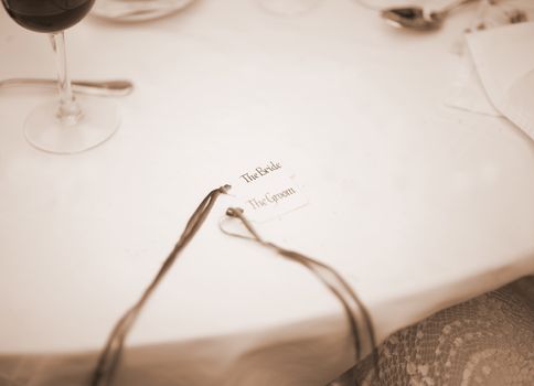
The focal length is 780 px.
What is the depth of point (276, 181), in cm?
54.8
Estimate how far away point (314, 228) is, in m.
0.520
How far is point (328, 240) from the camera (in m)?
0.514
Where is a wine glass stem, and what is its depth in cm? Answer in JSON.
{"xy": [64, 83], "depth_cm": 56.4}
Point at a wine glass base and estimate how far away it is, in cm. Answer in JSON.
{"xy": [76, 132], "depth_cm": 57.0}
